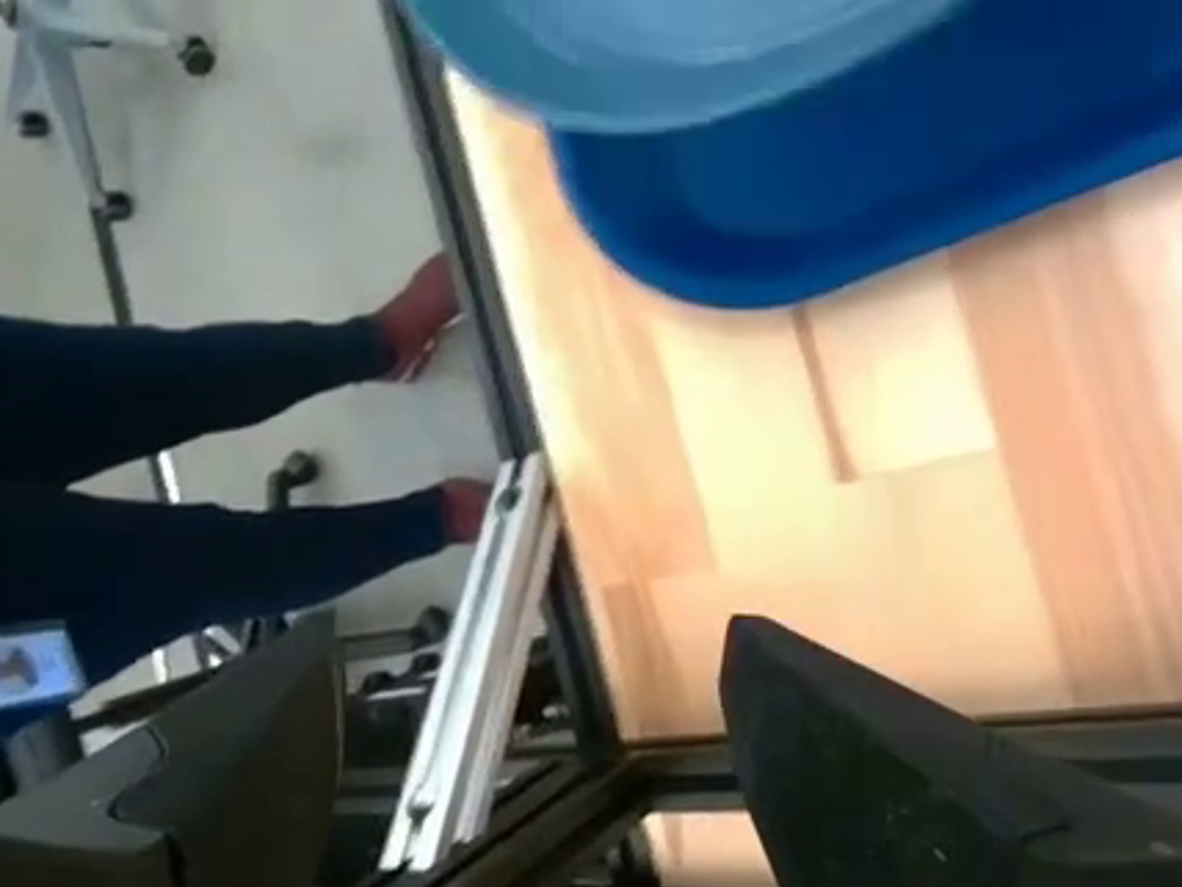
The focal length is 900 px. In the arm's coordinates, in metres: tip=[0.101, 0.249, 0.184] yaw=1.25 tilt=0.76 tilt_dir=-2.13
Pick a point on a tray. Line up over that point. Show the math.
Tray: pixel (1048, 95)
Spot straight below the gripper: (971, 476)
Gap right in the image ~ 0.009 m
Gap up in the image ~ 0.098 m
Image right, in the arm's axes = (cos(yaw), sin(yaw)) = (cos(1.25), sin(1.25)) = (0.315, 0.949)
Image up, in the arm's axes = (-sin(yaw), cos(yaw)) = (-0.949, 0.315)
Move = gap right * image right + gap up * image up = 0.009 * (0.315, 0.949) + 0.098 * (-0.949, 0.315) = (-0.090, 0.039) m
New position = tip + move = (0.101, 0.249) + (-0.090, 0.039) = (0.011, 0.288) m
Distance to move = sqrt((-0.090)**2 + 0.039**2) = 0.098 m
Already lined up (within 0.02 m)? 0.098 >= 0.02, so no
